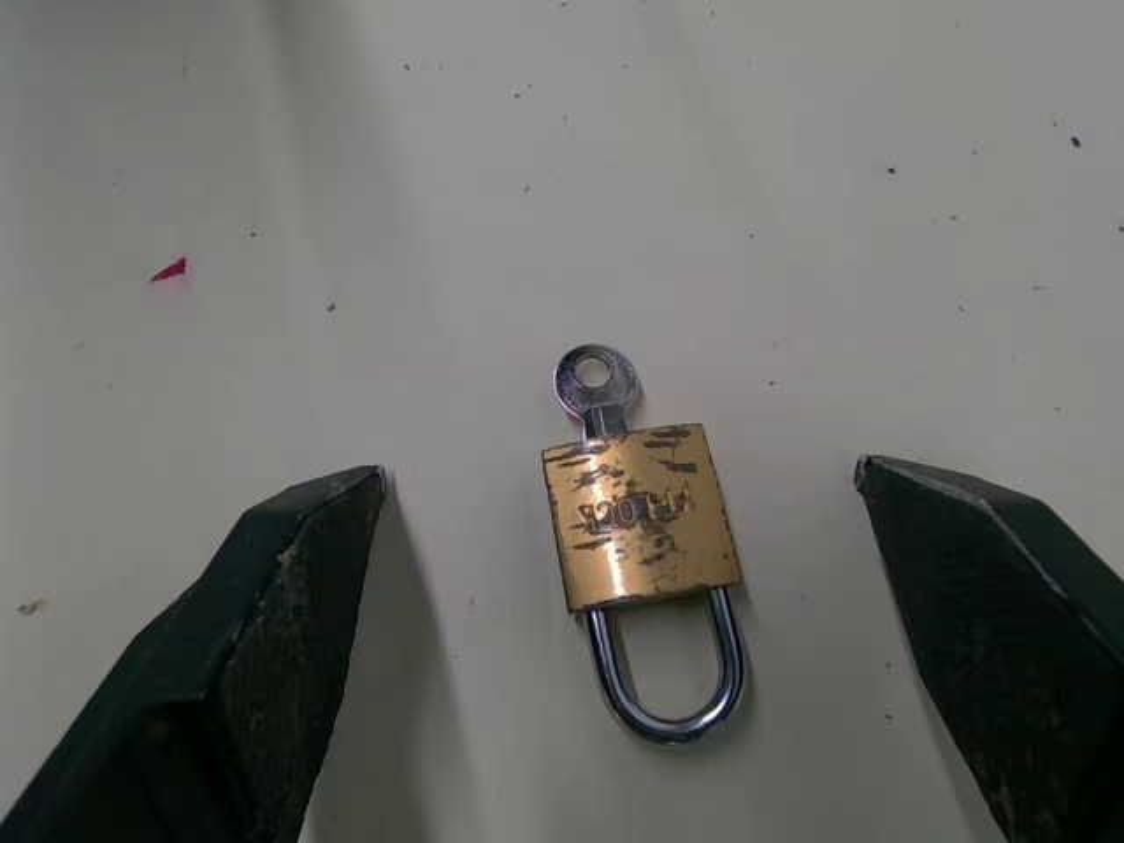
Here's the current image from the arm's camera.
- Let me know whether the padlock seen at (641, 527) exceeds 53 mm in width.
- no
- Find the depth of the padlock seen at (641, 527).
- 9.3 cm
